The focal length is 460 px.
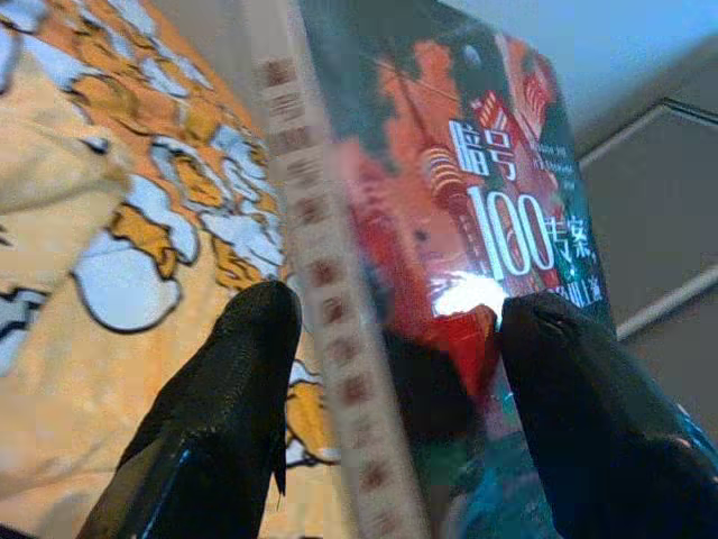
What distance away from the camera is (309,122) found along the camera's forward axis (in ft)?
0.30

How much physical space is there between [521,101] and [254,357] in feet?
0.42

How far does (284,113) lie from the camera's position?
89mm

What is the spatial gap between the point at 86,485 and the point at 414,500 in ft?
0.91

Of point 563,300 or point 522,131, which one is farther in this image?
point 522,131

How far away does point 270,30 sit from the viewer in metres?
0.09

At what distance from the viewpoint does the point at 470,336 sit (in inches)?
3.99

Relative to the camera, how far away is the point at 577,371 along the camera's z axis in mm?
71

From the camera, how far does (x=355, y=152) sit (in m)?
0.09

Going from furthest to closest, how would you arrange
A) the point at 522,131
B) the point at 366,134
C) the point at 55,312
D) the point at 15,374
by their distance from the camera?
the point at 55,312 > the point at 15,374 > the point at 522,131 > the point at 366,134

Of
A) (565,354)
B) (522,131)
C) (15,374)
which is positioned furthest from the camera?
(15,374)

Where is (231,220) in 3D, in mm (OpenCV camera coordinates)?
(-205, -77, 712)

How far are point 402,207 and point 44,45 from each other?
64.4cm

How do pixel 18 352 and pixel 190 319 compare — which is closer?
pixel 18 352

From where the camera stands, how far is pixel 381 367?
0.08 m

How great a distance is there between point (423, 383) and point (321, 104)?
5.8 cm

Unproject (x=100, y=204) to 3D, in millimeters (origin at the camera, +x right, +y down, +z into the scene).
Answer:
(-243, -61, 421)

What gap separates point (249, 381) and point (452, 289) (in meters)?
0.05

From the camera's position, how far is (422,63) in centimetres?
12.0

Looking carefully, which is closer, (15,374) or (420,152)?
(420,152)

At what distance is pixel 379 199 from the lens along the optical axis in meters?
0.09

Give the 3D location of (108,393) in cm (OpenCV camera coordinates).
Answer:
(-18.8, 9.1, 33.5)
